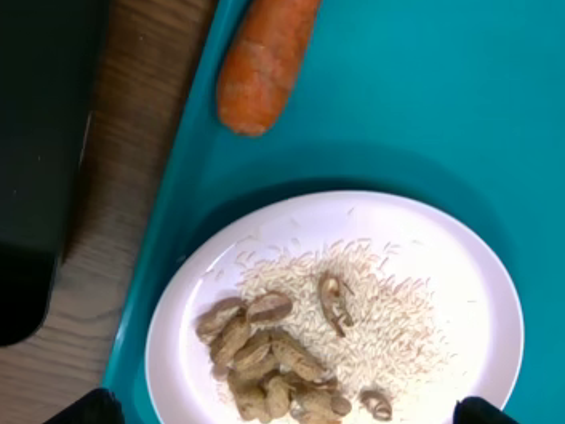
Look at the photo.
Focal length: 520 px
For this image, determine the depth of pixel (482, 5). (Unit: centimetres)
21.5

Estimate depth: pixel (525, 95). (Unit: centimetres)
22.8

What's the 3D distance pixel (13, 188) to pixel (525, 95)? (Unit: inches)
9.0

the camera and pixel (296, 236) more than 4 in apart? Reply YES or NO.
YES

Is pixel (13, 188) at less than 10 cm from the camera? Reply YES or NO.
NO

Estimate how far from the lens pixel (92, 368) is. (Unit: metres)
0.269

